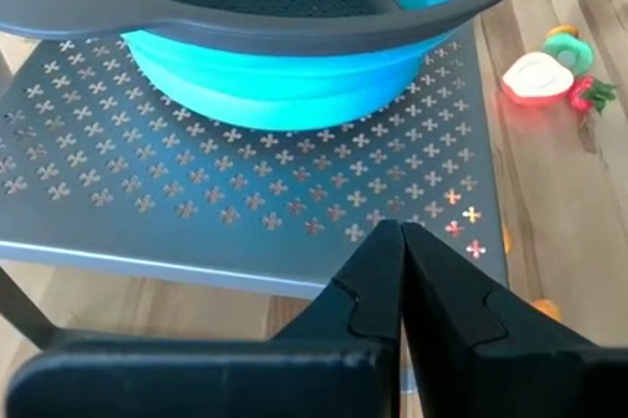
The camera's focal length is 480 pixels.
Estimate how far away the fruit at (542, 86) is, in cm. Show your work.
Real size ~ 5.5 cm
Edges: (517, 61), (557, 101)
Size in the image = sqrt((557 - 517)**2 + (101 - 61)**2) = 57 px
Depth = focal length * real size / size in the image = 480 * 5.5 / 57 = 46.3 cm
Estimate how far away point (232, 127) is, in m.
0.219
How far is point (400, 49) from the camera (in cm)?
15.9
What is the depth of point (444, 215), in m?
0.203
